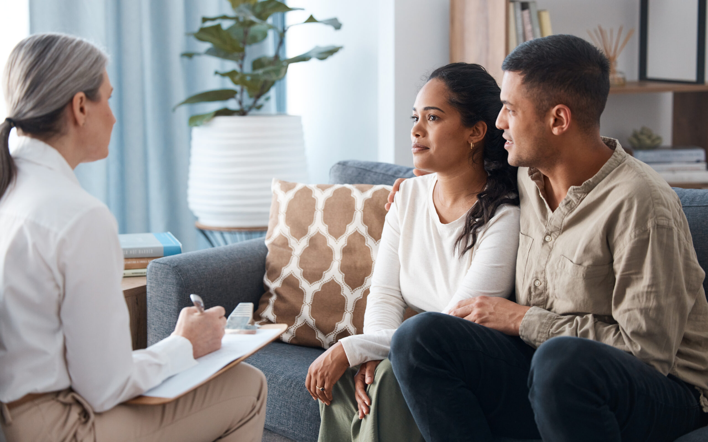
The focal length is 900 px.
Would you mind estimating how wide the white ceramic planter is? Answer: 0.34 metres.
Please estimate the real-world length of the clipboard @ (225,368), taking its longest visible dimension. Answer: 0.31 metres.
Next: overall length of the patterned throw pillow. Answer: 0.40 metres.
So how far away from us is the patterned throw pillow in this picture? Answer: 2.19 metres.
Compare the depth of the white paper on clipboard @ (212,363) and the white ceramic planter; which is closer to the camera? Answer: The white paper on clipboard.
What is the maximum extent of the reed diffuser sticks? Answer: 0.21 metres.
